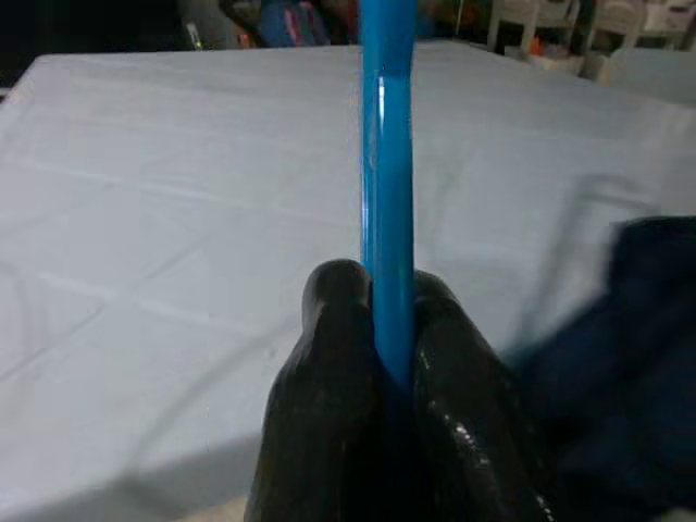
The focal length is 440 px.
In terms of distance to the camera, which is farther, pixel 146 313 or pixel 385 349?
pixel 146 313

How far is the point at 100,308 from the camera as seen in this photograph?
0.22 meters

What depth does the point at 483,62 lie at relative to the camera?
0.83 m

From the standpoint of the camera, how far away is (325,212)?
1.002ft

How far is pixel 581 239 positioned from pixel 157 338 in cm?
25.5

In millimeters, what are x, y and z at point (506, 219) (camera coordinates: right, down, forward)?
(104, -28, 304)

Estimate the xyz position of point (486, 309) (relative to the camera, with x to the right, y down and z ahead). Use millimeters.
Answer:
(69, 26, 231)

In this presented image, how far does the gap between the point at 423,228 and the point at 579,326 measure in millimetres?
115

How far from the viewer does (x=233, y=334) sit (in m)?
0.21

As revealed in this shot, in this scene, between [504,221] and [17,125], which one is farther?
[17,125]

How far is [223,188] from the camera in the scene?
0.33m

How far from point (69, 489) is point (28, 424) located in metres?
0.04

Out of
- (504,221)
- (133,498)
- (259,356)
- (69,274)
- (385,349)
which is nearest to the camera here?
(385,349)

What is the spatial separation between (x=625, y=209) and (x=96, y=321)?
343 mm

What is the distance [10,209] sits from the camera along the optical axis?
30.6 cm

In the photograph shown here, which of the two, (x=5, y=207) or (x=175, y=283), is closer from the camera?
(x=175, y=283)

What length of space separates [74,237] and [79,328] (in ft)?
0.29

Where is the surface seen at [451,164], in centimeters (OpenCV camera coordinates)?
(8.2, -8.0, 37.5)

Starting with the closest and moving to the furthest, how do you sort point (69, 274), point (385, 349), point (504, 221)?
point (385, 349), point (69, 274), point (504, 221)

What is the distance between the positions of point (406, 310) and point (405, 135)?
0.094ft

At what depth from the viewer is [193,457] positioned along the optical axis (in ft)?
0.56

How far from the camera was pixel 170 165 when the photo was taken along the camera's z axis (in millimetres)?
364

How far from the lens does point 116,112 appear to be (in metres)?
0.47
